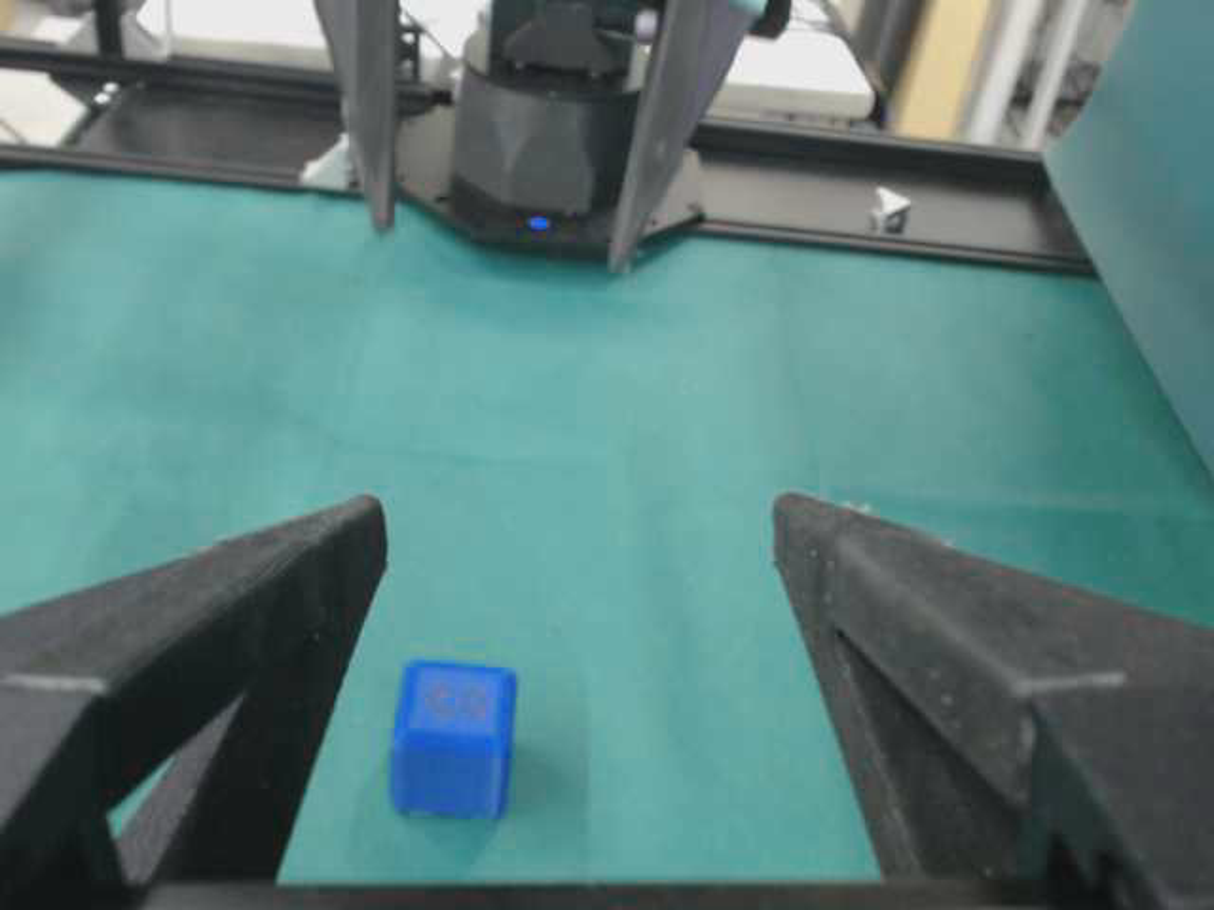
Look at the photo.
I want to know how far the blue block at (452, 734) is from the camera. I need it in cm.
39.8

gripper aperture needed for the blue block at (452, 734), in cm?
3.8

